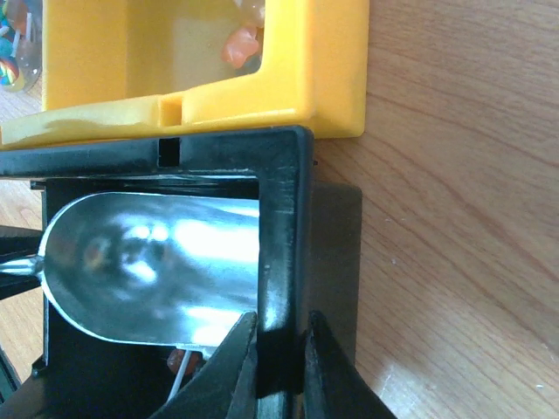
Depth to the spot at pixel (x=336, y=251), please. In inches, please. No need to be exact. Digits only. 4
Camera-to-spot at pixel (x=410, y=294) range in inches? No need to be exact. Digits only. 5
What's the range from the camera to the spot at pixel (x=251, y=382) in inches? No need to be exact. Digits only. 3
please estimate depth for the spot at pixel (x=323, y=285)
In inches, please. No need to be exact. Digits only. 4
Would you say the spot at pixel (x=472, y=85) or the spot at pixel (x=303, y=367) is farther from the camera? spot at pixel (x=472, y=85)
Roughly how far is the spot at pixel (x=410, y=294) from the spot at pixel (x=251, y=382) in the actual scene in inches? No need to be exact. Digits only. 3
